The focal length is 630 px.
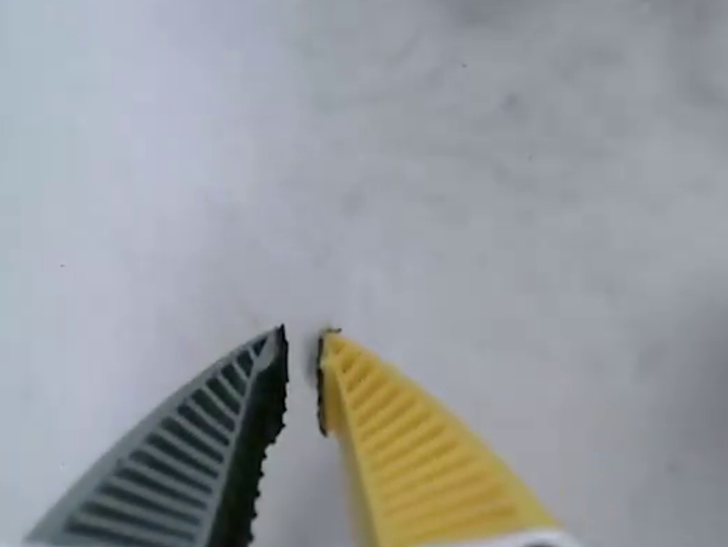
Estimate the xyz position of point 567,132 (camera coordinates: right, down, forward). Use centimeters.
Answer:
(4.6, -3.2, 14.5)

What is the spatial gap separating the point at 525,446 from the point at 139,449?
0.083m

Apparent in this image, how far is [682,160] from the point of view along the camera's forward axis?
0.134 meters

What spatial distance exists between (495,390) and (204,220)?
100 mm

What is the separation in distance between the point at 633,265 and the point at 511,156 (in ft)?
0.121

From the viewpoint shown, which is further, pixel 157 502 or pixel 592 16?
pixel 592 16

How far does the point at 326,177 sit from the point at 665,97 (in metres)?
0.083

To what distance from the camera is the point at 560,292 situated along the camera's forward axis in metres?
0.141

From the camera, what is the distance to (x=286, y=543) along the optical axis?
0.164m

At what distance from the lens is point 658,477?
0.423ft

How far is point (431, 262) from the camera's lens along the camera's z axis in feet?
0.512

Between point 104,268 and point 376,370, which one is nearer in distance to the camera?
point 376,370

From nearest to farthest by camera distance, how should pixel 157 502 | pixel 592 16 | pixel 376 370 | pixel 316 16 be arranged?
pixel 157 502, pixel 376 370, pixel 592 16, pixel 316 16

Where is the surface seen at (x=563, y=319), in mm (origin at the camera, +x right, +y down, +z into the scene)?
(43, 10, 141)

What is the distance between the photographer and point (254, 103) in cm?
18.8

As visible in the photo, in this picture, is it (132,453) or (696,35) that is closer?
(132,453)

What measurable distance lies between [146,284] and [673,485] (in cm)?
15.2

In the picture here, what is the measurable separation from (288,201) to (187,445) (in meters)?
0.093

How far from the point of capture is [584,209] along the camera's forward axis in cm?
14.1

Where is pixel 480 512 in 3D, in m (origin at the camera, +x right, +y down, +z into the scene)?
(0.016, 0.032, 0.088)

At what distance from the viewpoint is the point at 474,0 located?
0.160 metres

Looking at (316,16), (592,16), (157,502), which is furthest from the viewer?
(316,16)

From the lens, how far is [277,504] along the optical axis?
0.167 meters
